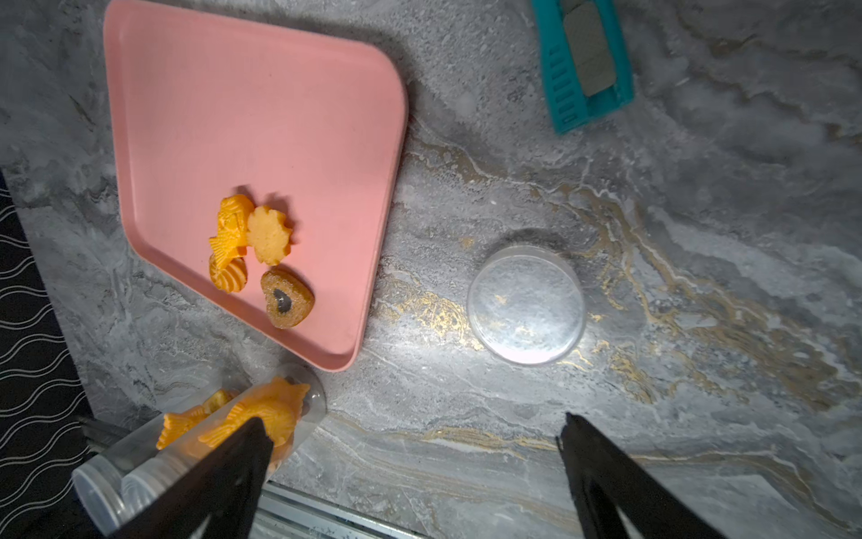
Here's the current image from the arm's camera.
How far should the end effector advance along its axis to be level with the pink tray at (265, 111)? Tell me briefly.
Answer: To be level with the pink tray at (265, 111), the gripper must still advance 18.9 cm.
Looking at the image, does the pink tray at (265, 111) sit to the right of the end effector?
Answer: no
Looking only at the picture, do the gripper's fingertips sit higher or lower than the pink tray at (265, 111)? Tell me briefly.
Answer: The gripper's fingertips are lower in the picture.
